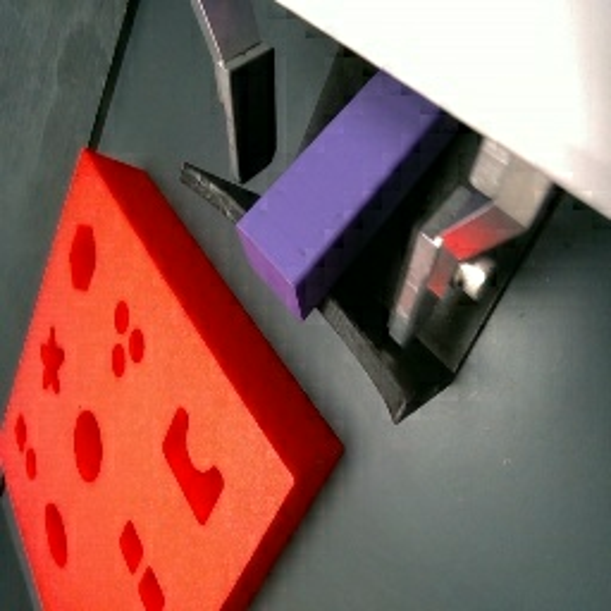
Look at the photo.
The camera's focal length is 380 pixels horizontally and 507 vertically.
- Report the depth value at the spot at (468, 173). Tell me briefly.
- Around 16.3 centimeters.
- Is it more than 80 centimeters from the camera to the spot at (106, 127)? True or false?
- false
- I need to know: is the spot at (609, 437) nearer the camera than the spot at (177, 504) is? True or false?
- true
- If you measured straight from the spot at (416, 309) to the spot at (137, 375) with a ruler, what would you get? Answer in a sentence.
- The distance is about 16.7 centimeters.
